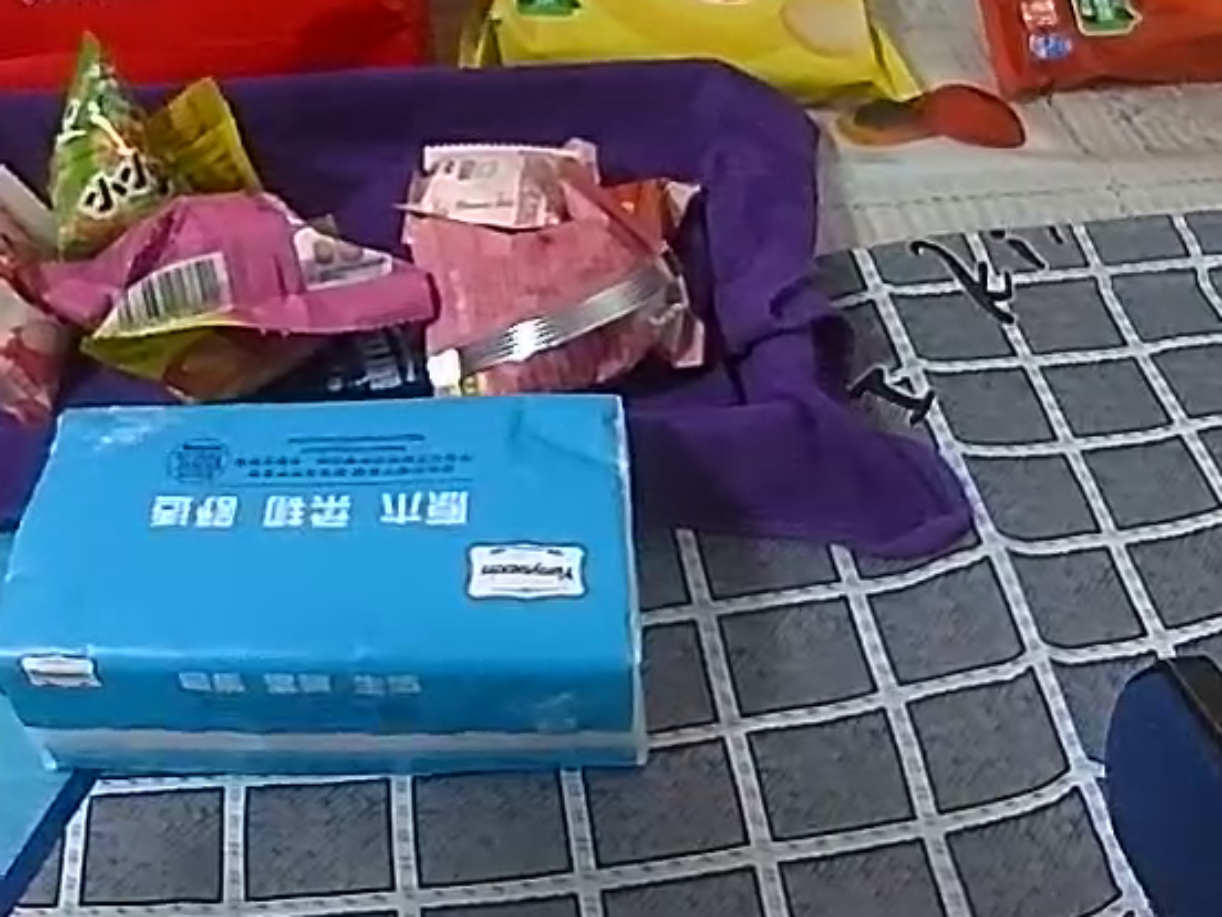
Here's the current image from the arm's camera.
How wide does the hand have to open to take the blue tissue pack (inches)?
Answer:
A gripper closing on the blue tissue pack needs an opening of about 3.7 inches.
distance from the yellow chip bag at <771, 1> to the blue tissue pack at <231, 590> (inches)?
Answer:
The distance of the yellow chip bag at <771, 1> from the blue tissue pack at <231, 590> is about 14.5 inches.
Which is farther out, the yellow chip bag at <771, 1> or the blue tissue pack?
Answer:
Ranking the yellow chip bag at <771, 1> and the blue tissue pack by depth, the farther comes out as the yellow chip bag.
